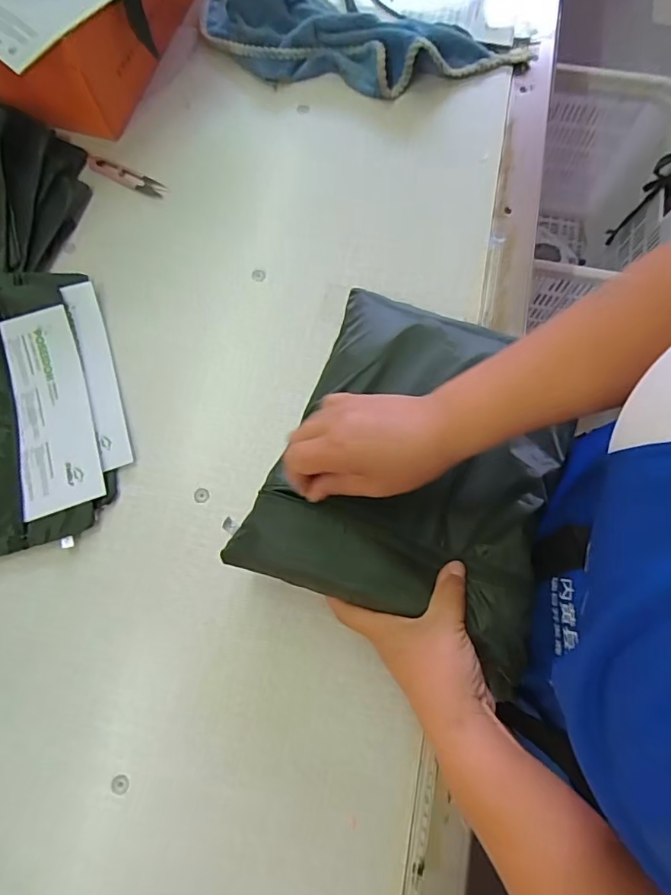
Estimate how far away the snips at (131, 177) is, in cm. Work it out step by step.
Edges: (87, 160), (163, 194)
Real size ≈ 9.8 cm
Apparent size = √((163 − 87)² + (194 − 160)²) = 83 px
Focal length ≈ 490 px
Distance from the camera = focal length × real size ÷ apparent size = 490 × 9.8 ÷ 83 = 57.9 cm
